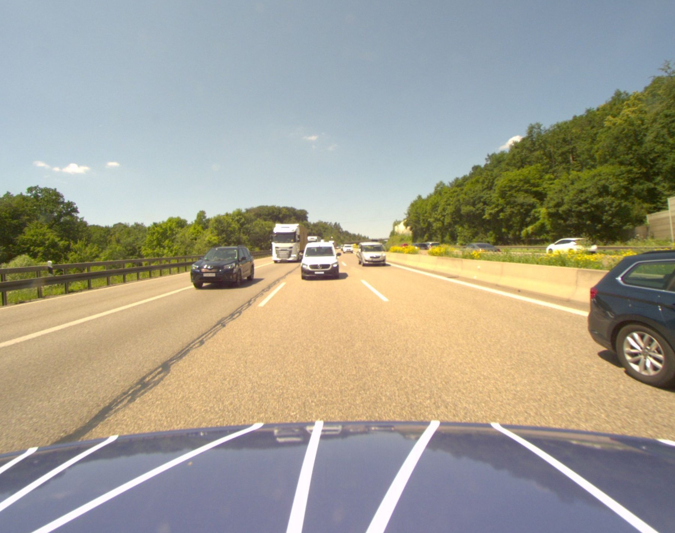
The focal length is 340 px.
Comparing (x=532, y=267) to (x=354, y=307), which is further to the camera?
(x=532, y=267)

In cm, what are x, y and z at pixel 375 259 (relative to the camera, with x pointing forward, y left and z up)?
(2601, -279, 56)

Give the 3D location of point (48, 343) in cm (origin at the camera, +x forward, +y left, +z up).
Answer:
(622, 543, -145)

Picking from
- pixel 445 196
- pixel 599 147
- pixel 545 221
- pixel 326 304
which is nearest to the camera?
pixel 326 304

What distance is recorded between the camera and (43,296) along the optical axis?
12621 mm

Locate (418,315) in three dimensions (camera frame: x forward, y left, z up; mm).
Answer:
(8250, -1884, -1137)

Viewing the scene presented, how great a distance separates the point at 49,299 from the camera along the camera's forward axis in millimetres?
12497

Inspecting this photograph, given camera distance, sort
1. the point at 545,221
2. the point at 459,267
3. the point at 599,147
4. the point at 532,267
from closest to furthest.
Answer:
the point at 532,267 → the point at 459,267 → the point at 545,221 → the point at 599,147

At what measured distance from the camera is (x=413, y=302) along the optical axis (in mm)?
10146

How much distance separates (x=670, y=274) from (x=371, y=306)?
6388 mm

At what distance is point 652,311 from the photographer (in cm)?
367

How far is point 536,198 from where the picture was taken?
50980 millimetres

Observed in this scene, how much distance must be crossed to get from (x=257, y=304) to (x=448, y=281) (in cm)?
875

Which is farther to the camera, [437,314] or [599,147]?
[599,147]

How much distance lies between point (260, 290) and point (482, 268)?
343 inches

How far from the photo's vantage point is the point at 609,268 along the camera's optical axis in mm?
4526

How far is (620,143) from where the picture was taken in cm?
4932

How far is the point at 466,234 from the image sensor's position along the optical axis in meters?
69.6

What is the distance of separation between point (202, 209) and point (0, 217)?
34045 millimetres

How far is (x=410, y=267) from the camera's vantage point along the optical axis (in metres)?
24.1

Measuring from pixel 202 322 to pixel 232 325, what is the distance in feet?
2.98

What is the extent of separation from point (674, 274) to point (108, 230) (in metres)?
76.0

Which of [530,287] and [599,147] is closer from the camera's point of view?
[530,287]
